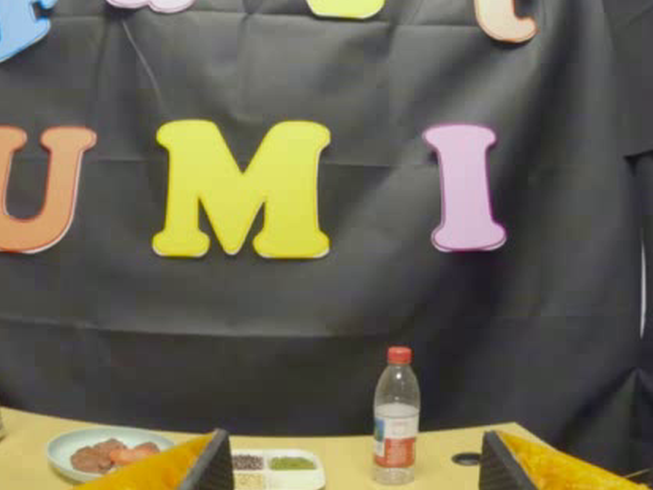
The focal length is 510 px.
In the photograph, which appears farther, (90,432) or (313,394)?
(313,394)

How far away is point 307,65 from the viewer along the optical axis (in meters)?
1.04

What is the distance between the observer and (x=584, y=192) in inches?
40.54

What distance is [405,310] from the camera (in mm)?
1020

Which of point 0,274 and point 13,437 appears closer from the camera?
point 13,437

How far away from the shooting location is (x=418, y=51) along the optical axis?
1062 millimetres

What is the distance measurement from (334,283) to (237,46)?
622 mm

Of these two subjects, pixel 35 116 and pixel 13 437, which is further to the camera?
pixel 35 116

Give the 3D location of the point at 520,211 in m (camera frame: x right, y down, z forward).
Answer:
(0.423, -0.082, 1.054)

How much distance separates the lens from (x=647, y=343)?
97.6 cm

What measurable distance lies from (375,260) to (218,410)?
0.47m

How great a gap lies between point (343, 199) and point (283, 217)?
0.13 metres

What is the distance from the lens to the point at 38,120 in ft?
3.18

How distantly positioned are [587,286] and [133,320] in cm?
96.5

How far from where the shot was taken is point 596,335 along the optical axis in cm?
100.9

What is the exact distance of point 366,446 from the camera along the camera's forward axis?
80.2 centimetres

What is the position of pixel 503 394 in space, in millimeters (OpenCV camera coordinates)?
(383, 387, 1037)
